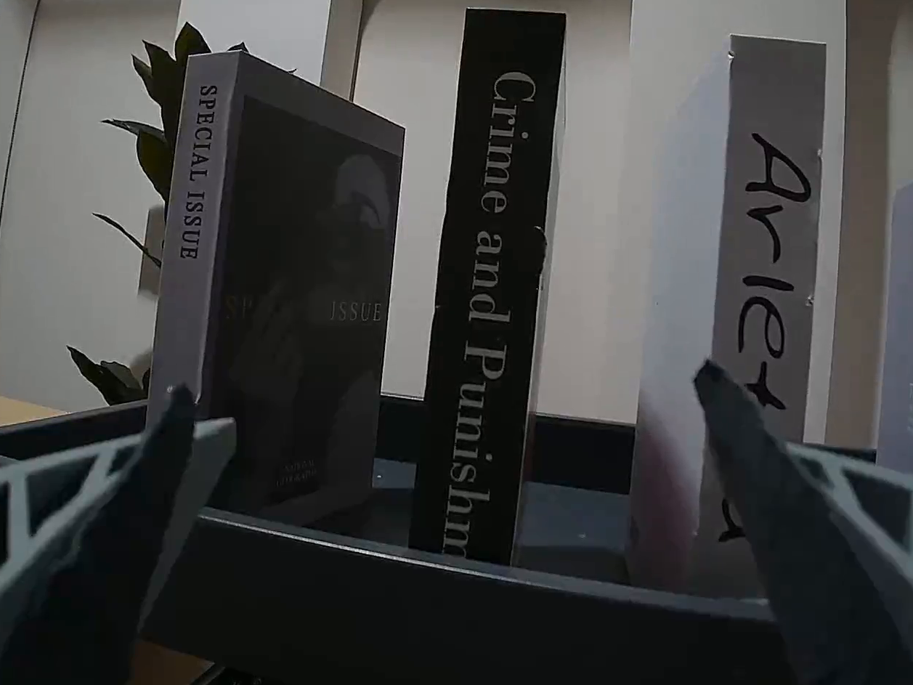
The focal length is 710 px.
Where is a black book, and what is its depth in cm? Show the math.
Position in the image: (494, 239)
Endpoints: (437, 278), (540, 289)
Size in the image = √((540 - 437)² + (289 - 278)²) = 104 px
Physical size ≈ 4.0 cm
Depth = focal length · physical size / size in the image = 710 · 4.0 / 104 = 27.3 cm
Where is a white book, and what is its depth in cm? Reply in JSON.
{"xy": [739, 179], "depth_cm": 27.5}
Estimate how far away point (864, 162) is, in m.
1.688
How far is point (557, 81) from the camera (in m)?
0.274
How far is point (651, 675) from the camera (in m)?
0.227
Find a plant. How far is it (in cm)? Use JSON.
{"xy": [164, 69], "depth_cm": 158.9}
